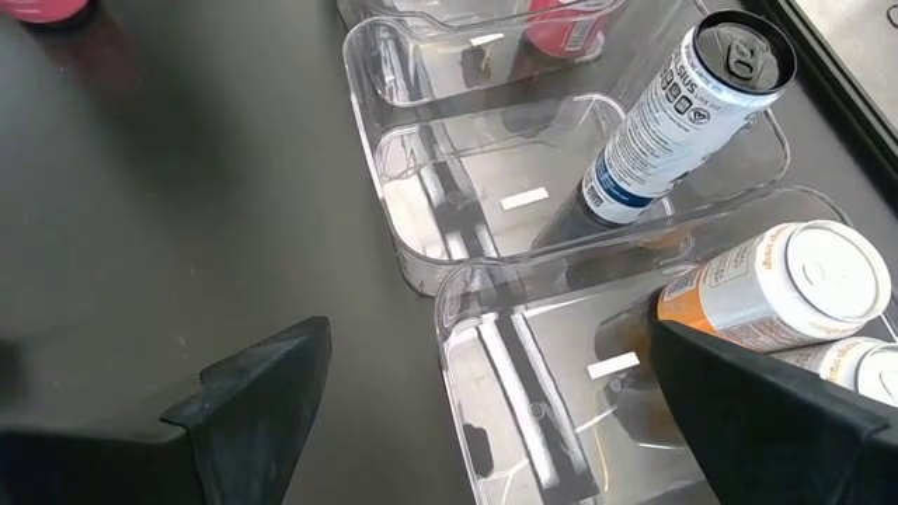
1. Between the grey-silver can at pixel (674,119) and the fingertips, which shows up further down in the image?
In the image, the fingertips appear further down.
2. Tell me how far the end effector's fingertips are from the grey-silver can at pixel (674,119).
The grey-silver can at pixel (674,119) sits 207 mm from the gripper's fingertips.
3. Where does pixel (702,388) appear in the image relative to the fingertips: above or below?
Pixel (702,388) appears below the fingertips in the image.
